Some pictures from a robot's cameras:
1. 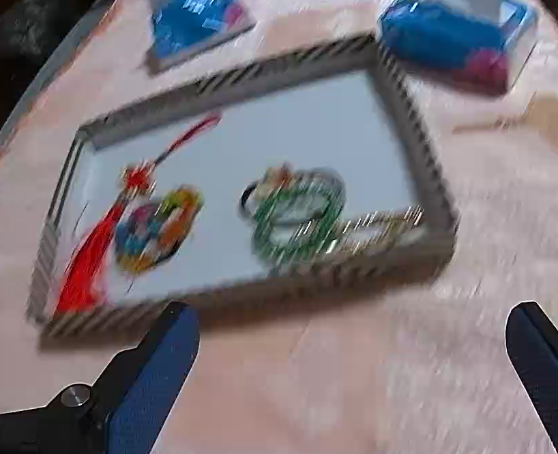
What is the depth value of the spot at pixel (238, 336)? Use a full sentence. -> In this image, the depth of the spot at pixel (238, 336) is roughly 273 millimetres.
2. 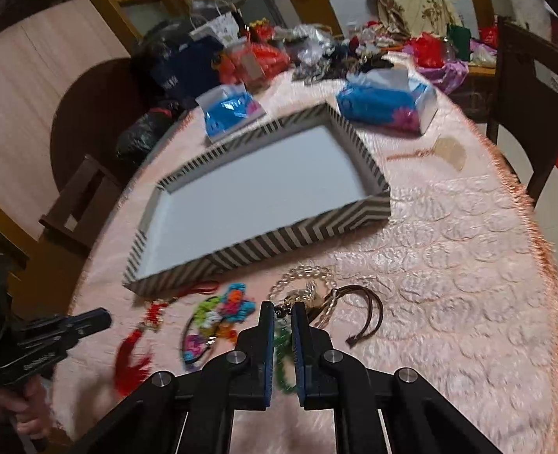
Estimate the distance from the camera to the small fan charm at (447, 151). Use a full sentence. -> The small fan charm at (447, 151) lies at roughly 233 millimetres from the camera.
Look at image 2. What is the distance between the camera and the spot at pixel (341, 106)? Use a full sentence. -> Measured from the camera, the spot at pixel (341, 106) is 326 millimetres away.
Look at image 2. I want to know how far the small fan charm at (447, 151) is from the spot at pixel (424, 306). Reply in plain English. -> Straight-line distance, the small fan charm at (447, 151) to the spot at pixel (424, 306): 198 millimetres.
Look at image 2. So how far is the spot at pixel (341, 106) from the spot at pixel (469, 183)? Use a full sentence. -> The real-world distance between the spot at pixel (341, 106) and the spot at pixel (469, 183) is approximately 215 millimetres.
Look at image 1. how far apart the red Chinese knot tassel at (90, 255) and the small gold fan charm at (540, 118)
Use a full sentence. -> The red Chinese knot tassel at (90, 255) and the small gold fan charm at (540, 118) sit about 404 millimetres from each other.
